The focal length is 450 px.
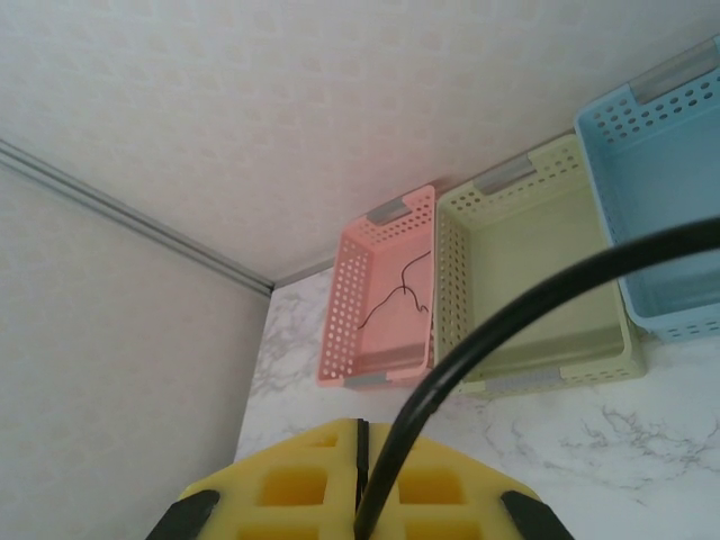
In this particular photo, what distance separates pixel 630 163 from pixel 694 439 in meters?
0.32

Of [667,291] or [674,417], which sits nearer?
[674,417]

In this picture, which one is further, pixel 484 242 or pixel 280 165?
pixel 280 165

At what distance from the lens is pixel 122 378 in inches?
32.46

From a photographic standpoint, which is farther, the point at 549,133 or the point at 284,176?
the point at 284,176

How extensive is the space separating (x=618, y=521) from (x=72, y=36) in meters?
0.80

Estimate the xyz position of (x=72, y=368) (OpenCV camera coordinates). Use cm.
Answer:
(-50.3, 16.6, 77.0)

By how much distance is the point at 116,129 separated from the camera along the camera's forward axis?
0.69 metres

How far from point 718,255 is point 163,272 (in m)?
0.92

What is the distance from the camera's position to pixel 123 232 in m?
0.90

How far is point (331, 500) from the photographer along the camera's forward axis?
6.2 cm

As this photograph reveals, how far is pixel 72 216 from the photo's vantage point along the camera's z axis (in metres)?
0.84

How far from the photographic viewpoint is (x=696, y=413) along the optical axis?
0.40m

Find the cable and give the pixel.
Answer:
(506,321)

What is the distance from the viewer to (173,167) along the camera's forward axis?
0.75m

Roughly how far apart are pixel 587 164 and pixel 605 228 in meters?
0.09

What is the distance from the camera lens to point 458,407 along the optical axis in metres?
0.58

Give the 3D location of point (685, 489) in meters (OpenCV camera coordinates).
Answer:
(0.284, 0.189, 0.384)
